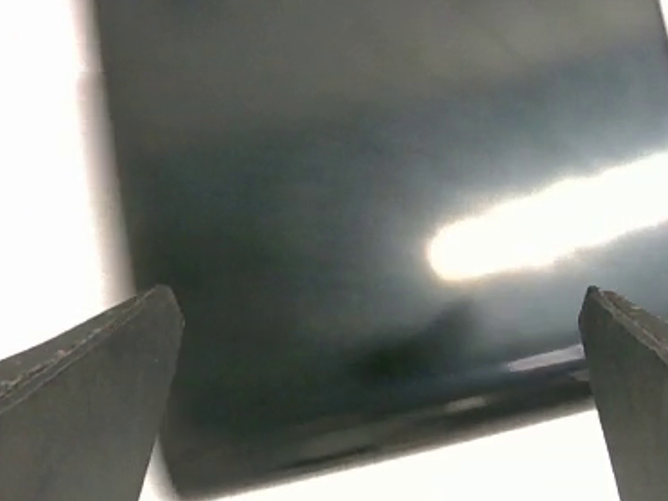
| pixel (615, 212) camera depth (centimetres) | 22 |
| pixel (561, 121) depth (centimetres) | 22 |
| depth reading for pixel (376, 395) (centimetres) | 22 |
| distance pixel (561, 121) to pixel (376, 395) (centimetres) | 10 |
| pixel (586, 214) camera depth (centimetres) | 22 |
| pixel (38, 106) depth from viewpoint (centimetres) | 40 |
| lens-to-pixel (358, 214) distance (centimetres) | 22 |
